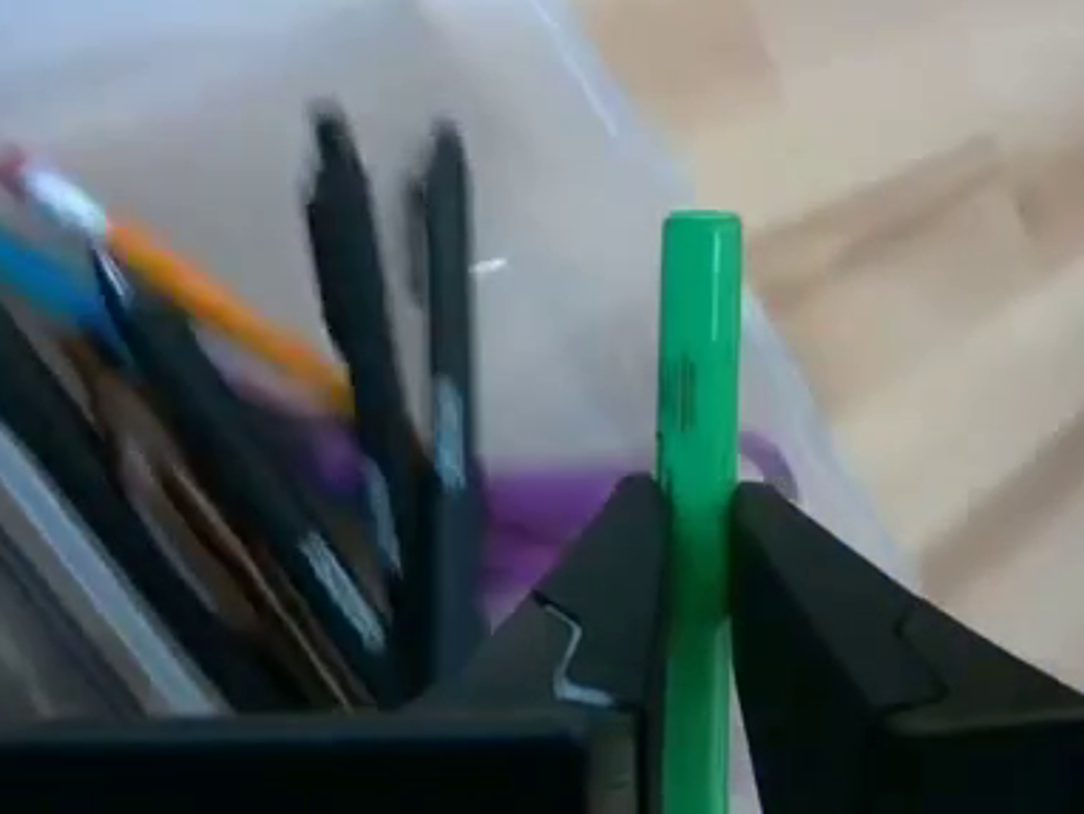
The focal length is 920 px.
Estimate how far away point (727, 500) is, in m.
0.099
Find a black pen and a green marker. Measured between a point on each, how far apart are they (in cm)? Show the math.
Black pen: at (268, 503), depth ≈ 16.0 cm
Green marker: at (702, 236), depth ≈ 10.2 cm
Offset in the image plane ≈ 8.0 cm
Depth offset = 16.0 - 10.2 = 5.8 cm
Distance = √(offset in the image plane² + depth offset²) = √(8.0² + 5.8²) = 9.9 cm
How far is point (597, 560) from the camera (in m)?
0.082
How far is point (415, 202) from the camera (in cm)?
20.3
